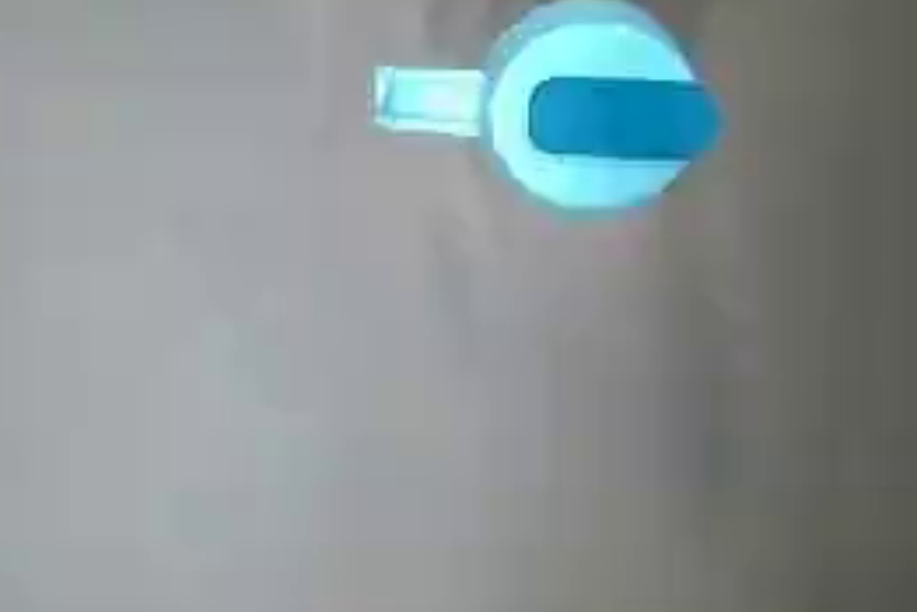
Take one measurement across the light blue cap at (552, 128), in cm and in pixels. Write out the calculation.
Real size ≈ 5.7 cm
Edges: (514, 28), (583, 208)
Apparent size = √((583 - 514)² + (208 - 28)²) = 193 px
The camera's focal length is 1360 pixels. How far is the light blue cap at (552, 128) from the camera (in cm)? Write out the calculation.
Depth = focal length × real size / apparent size = 1360 × 5.7 / 193 = 40.2 cm
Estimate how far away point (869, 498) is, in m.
0.610
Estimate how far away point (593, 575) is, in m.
0.629
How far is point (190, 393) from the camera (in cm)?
61.9
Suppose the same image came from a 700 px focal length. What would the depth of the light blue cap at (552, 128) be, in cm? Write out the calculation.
Depth = focal length × real size / apparent size = 700 × 5.7 / 193 = 20.7 cm
